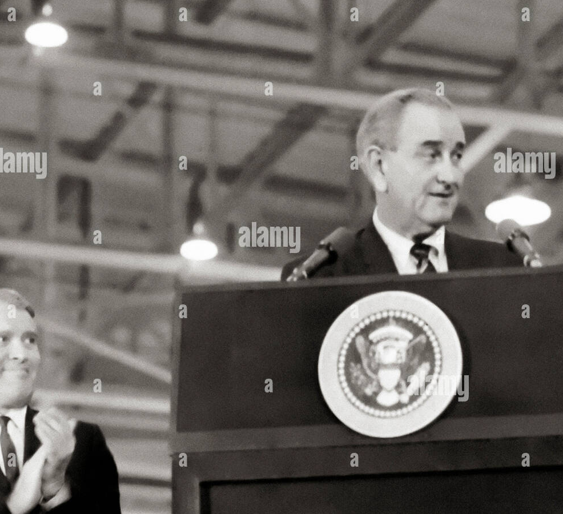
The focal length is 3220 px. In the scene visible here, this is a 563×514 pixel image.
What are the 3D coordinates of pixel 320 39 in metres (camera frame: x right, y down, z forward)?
(0.16, -0.90, 13.26)

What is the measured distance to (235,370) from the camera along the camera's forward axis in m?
4.82

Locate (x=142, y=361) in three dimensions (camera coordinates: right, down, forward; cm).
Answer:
(-86, 64, 1979)

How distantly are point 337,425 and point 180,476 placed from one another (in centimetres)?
28

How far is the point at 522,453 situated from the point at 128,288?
54.2 ft

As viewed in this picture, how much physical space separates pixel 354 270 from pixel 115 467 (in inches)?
21.4

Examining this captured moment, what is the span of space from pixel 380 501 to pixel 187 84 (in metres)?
8.49

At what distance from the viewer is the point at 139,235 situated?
751 inches

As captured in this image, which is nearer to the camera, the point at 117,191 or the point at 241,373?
the point at 241,373

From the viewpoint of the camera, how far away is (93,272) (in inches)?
848

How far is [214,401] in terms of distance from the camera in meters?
4.82

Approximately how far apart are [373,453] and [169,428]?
1.21 feet

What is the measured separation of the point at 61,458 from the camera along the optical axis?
524 centimetres

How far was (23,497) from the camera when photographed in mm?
5169

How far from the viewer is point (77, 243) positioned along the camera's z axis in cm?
1611

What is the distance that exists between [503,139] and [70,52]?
7.25ft

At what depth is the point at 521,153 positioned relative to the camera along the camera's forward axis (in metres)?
7.18

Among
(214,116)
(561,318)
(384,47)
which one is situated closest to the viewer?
(561,318)

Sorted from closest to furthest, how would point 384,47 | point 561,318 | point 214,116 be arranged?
1. point 561,318
2. point 384,47
3. point 214,116

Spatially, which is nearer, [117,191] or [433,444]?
[433,444]

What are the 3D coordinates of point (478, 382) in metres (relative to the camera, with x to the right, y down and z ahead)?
(0.28, 0.18, 4.62)

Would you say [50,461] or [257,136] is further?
[257,136]

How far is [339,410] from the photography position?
4.68m
